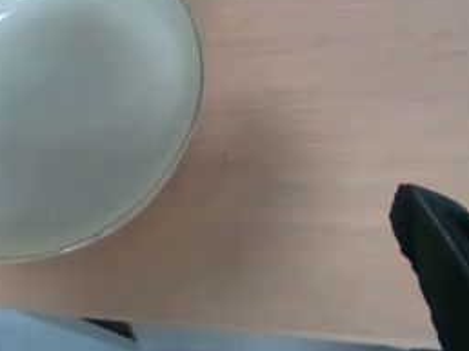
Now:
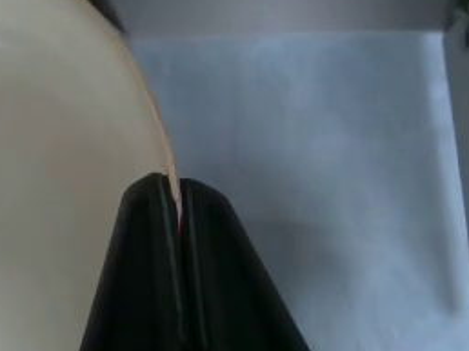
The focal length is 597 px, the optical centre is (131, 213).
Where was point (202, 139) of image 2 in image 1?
out of view
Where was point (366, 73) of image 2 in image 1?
out of view
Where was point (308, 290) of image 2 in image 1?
out of view
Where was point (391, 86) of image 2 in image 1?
out of view
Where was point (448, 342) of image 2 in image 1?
out of view
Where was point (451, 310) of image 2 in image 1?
out of view
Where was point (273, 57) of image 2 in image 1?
out of view
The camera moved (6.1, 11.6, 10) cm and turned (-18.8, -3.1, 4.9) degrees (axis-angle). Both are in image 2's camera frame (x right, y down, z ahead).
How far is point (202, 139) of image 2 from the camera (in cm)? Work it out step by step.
Match in image 1: out of view, so can't triangulate
Estimated depth ≈ 88.9 cm
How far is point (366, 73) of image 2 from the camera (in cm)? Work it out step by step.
Match in image 1: out of view, so can't triangulate
Estimated depth ≈ 82.5 cm
